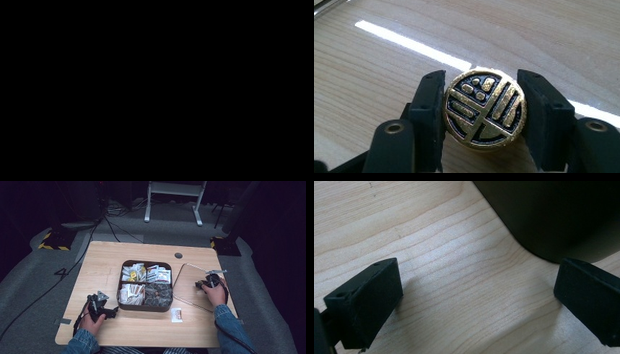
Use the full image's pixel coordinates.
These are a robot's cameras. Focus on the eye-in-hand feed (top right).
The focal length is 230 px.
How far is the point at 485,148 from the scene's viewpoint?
0.273 feet

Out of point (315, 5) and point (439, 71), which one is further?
point (315, 5)

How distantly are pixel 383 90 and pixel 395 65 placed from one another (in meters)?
0.016

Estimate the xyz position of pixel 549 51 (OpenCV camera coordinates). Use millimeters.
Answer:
(47, -20, 129)

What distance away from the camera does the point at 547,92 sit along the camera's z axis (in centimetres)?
8.0

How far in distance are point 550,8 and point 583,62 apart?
0.129 ft

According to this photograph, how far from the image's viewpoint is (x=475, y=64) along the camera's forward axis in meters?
0.129

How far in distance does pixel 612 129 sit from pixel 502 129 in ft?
0.110

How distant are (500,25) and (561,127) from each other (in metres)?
0.082

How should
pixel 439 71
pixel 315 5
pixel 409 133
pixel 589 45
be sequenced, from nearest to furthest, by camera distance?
pixel 409 133
pixel 439 71
pixel 589 45
pixel 315 5

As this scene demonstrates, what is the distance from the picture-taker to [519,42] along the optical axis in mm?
132

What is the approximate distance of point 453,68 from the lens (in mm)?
129

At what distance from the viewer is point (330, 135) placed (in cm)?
11.9

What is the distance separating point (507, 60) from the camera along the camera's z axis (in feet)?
0.422

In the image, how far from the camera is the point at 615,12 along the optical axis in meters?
0.136

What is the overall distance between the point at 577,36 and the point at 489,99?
3.11 inches

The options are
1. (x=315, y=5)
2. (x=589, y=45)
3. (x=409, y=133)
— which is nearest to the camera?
(x=409, y=133)

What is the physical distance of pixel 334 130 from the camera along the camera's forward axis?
0.392ft

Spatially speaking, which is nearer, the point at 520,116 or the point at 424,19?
the point at 520,116

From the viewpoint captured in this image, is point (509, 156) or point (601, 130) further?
point (509, 156)

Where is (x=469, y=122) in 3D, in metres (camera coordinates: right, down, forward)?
(0.001, 0.013, 0.085)

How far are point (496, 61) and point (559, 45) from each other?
3.7 centimetres

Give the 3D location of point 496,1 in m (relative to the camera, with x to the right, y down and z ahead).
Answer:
(0.019, -0.055, 0.143)
